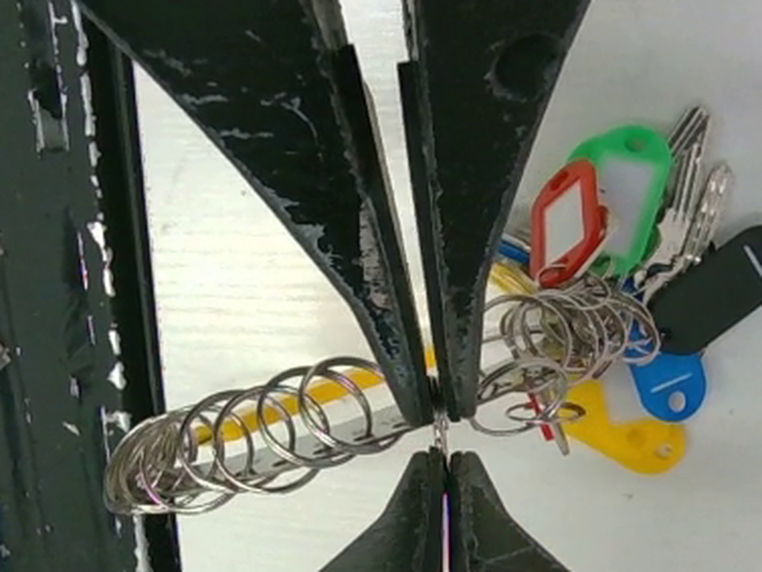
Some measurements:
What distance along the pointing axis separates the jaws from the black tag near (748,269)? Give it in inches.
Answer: 3.4
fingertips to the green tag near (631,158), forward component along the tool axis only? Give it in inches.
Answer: 3.8
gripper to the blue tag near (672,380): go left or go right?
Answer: right
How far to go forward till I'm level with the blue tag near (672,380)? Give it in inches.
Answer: 2.7
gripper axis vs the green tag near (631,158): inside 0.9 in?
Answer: no
